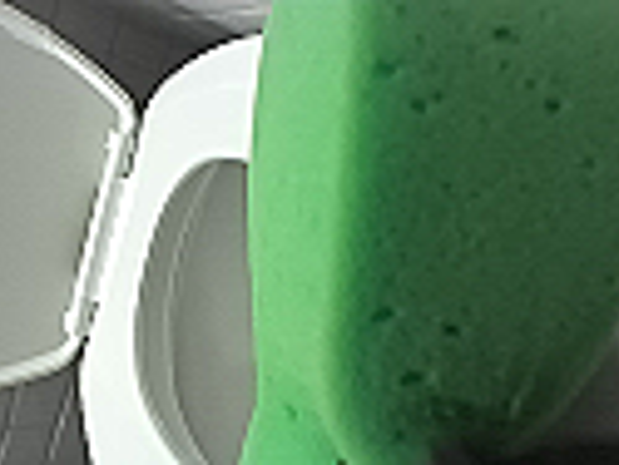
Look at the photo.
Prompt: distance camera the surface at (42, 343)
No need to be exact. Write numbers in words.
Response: four hundred thirty-four millimetres

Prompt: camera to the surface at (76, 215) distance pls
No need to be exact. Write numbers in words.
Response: four hundred thirty-four millimetres

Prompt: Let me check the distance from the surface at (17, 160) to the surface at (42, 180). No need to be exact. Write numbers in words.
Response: twenty-six millimetres

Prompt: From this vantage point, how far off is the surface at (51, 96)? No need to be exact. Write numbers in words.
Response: four hundred three millimetres

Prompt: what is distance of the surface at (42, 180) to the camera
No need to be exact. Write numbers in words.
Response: four hundred seventeen millimetres

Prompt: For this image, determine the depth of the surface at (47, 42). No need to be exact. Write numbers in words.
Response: three hundred eighty-seven millimetres

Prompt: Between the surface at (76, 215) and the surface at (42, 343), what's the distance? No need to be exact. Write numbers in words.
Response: one hundred thirty-four millimetres

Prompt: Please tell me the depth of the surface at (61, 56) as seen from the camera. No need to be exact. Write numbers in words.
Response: three hundred ninety-three millimetres

